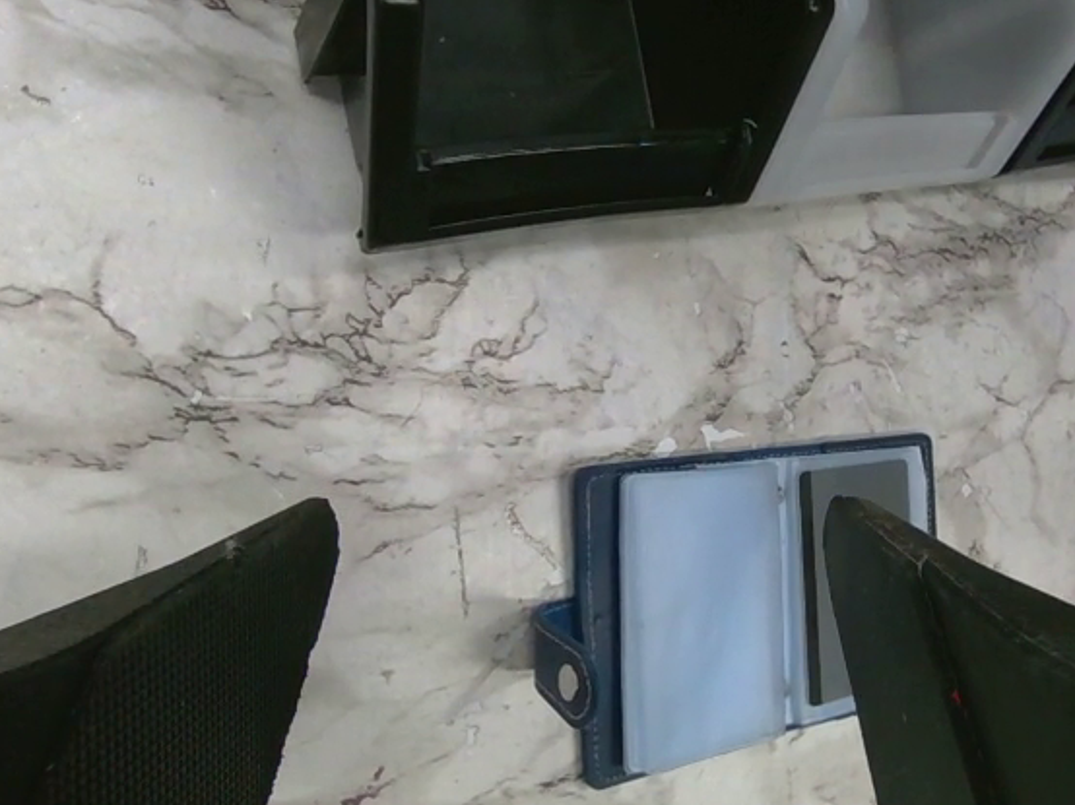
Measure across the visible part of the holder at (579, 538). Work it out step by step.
True size ~ 10.0 cm
Edge pixels: (721, 452), (752, 743)
Apparent size = sqrt((752 - 721)**2 + (743 - 452)**2) = 293 px
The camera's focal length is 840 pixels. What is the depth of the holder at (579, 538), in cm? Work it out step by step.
Distance from the camera = focal length * true size / apparent size = 840 * 10.0 / 293 = 28.7 cm
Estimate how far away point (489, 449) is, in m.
0.254
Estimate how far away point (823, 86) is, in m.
0.236
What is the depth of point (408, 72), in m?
0.174
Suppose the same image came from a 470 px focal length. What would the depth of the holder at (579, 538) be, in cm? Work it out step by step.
Distance from the camera = focal length * true size / apparent size = 470 * 10.0 / 293 = 16.0 cm
